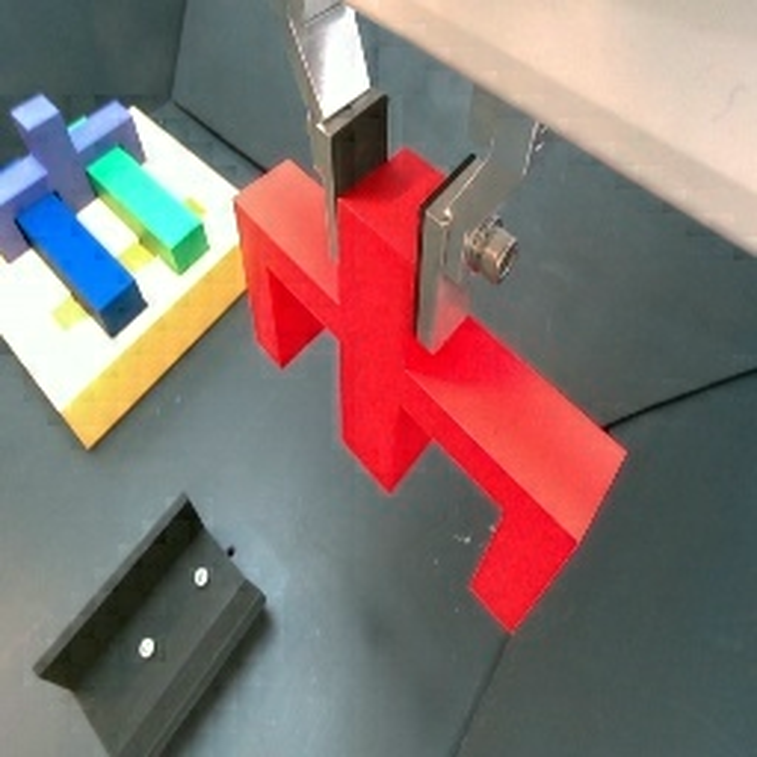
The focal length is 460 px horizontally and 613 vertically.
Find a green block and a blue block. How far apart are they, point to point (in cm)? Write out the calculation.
Green block: pixel (164, 226), depth ≈ 42.1 cm
Blue block: pixel (102, 285), depth ≈ 38.9 cm
Difference in the image plane ≈ 6.0 cm
Depth difference = 42.1 - 38.9 = 3.2 cm
Straight-line distance = √(difference in the image plane² + depth difference²) = √(6.0² + 3.2²) = 6.8 cm
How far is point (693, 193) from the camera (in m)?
0.062
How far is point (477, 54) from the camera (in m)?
0.076
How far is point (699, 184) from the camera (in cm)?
6.1
